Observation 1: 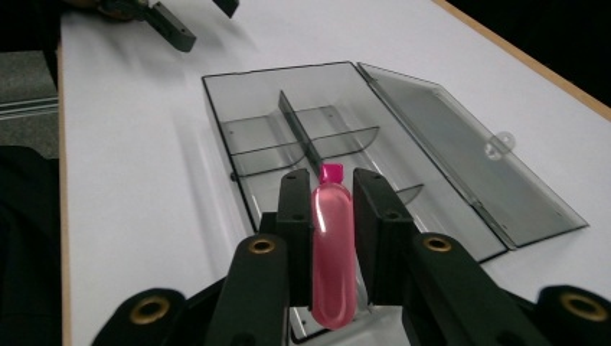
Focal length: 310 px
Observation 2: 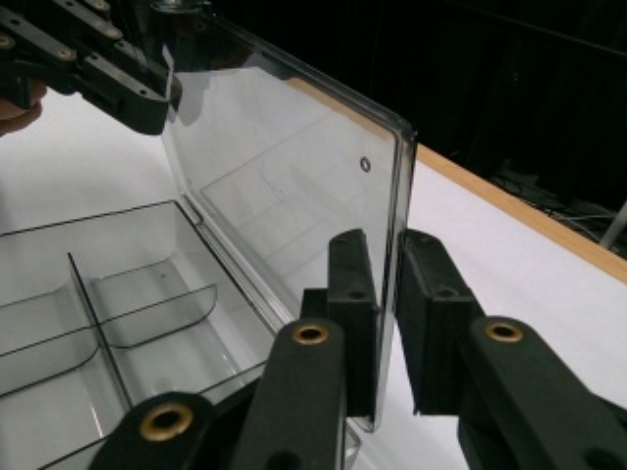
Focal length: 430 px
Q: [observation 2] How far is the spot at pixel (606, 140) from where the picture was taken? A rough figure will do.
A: Maybe 156 centimetres.
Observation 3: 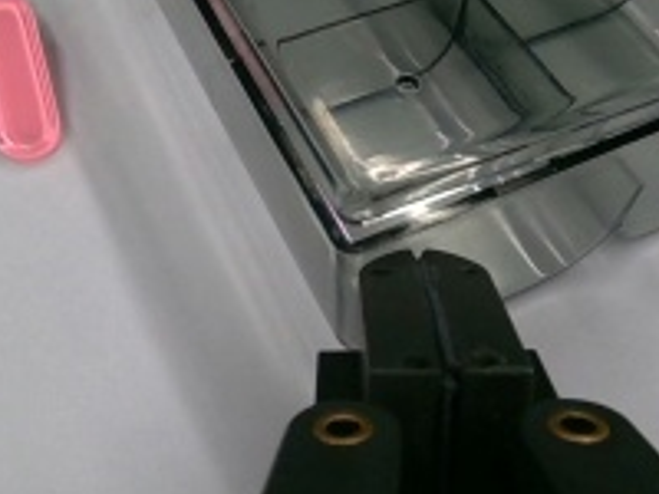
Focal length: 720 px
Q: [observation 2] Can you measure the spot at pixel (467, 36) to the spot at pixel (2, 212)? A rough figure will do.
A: Just about 143 centimetres.
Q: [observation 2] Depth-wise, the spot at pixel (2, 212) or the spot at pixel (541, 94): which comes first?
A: The spot at pixel (2, 212) is in front.
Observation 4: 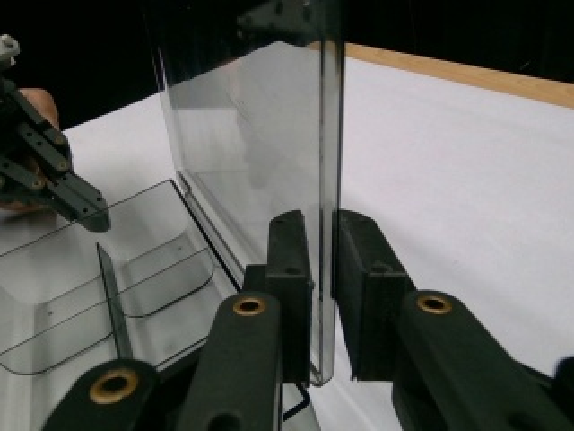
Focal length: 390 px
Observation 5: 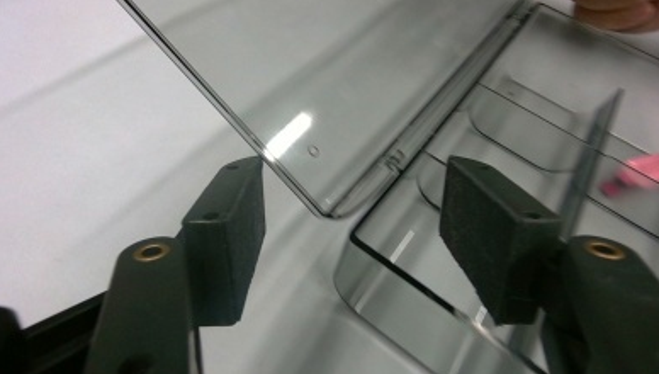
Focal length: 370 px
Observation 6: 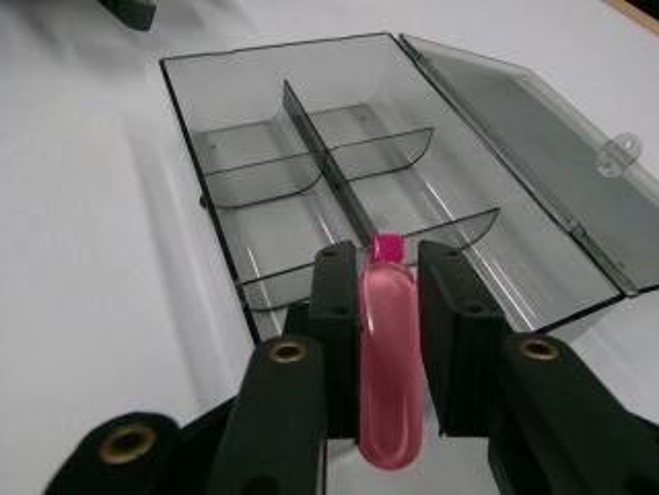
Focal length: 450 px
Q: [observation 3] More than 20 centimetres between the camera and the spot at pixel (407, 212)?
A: No
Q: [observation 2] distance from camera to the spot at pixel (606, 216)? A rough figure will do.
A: Roughly 167 centimetres.
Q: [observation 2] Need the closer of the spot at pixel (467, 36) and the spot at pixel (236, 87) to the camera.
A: The spot at pixel (236, 87) is closest.
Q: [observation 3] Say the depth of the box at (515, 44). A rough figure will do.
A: The box at (515, 44) sits about 17 centimetres away.
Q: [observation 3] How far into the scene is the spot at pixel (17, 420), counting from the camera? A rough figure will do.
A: The camera is 13 centimetres from the spot at pixel (17, 420).
